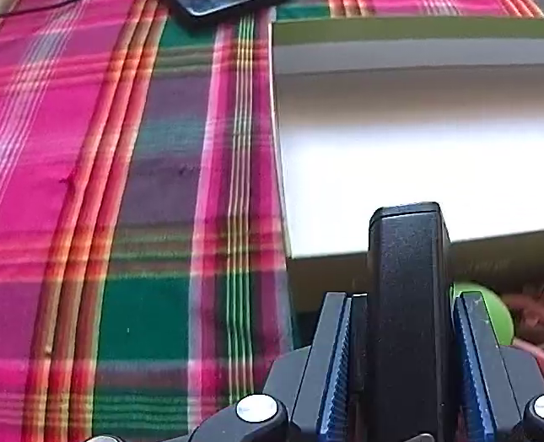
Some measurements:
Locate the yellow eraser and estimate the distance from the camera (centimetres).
No yellow eraser in view
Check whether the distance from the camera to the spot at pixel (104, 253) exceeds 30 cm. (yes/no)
No
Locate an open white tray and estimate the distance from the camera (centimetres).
(504, 143), 23.6 cm
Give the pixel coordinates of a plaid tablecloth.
(66, 194)
